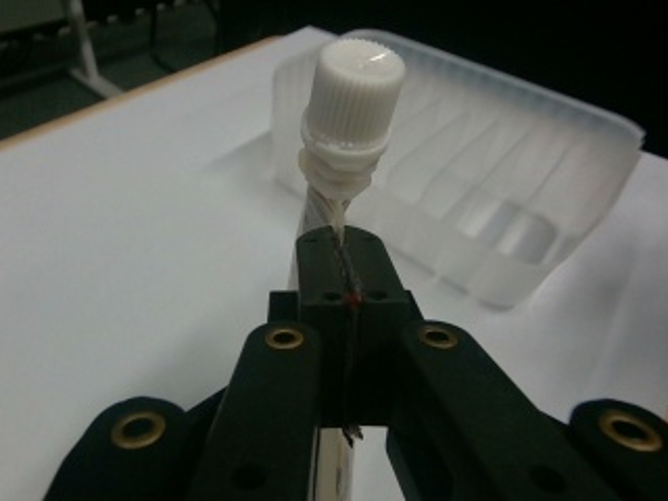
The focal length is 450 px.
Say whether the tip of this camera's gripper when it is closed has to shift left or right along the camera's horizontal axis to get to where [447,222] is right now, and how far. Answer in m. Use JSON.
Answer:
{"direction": "right", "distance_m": 0.070}

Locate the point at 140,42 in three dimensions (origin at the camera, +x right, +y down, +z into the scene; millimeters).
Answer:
(-864, -930, 1947)

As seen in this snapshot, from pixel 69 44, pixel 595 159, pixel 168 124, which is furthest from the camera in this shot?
pixel 69 44

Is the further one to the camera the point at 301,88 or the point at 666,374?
the point at 301,88

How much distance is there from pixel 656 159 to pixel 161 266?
1.586 ft

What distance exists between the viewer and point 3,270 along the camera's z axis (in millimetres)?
275

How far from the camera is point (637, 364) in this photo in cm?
29.8

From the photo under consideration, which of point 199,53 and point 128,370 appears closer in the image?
point 128,370

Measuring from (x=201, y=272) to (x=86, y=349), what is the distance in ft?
0.278

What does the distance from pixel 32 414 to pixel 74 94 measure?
67.60 inches

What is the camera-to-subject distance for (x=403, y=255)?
33.0 cm

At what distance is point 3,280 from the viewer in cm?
27.0

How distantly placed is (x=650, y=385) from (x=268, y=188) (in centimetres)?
28.7

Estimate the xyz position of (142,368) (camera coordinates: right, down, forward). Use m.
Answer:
(-0.107, 0.066, 0.244)

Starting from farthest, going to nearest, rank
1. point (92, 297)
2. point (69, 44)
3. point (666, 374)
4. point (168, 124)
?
point (69, 44) > point (168, 124) > point (666, 374) > point (92, 297)

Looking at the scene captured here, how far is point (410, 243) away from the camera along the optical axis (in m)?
0.317

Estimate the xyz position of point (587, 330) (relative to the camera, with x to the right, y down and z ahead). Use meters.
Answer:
(0.165, 0.053, 0.312)

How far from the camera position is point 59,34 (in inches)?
74.25

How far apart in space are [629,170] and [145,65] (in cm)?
193.4

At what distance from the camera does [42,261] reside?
0.285 meters

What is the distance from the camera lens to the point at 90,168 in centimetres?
35.8

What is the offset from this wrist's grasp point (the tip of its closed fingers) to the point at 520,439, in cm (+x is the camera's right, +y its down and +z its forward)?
(2.0, 1.2, -6.5)

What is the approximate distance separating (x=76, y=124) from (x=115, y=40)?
1.897 metres

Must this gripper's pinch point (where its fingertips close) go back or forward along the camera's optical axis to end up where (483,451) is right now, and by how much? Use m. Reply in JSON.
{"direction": "back", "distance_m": 0.067}

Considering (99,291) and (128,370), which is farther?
(99,291)

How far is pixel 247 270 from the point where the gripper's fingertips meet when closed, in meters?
0.200

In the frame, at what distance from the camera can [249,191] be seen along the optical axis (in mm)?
363
